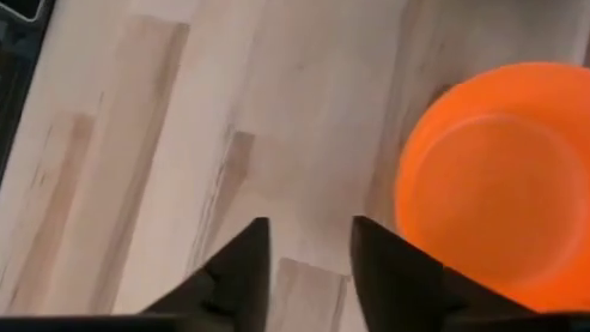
Q1. what is distance of the smooth round orange bowl at column 528, row 183 to the camera
Use a full sentence.
A1. The photo places the smooth round orange bowl at column 528, row 183 at a depth of 8.3 in.

